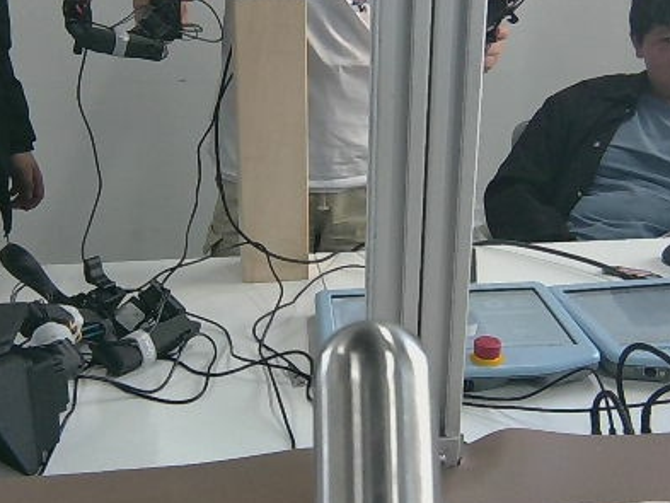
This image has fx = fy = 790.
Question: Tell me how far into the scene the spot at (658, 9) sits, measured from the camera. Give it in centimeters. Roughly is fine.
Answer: around 161 cm

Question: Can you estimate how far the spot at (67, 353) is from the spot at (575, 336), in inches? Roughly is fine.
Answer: around 21 in

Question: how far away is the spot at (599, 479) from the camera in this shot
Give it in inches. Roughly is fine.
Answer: around 21 in

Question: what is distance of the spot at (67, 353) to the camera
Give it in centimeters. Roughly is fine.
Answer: around 77 cm

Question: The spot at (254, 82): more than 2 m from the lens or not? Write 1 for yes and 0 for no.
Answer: 0

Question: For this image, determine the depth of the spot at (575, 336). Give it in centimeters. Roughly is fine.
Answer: around 89 cm

